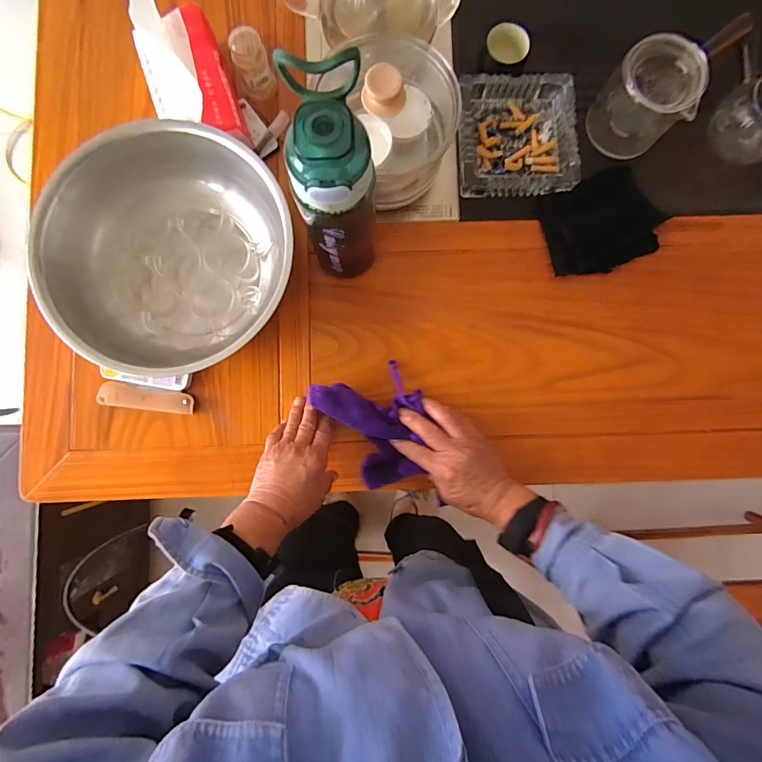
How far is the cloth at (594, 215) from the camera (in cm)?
53.9
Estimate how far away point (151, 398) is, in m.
0.51
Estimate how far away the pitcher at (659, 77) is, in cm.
53.1
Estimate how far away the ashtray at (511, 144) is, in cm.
53.9
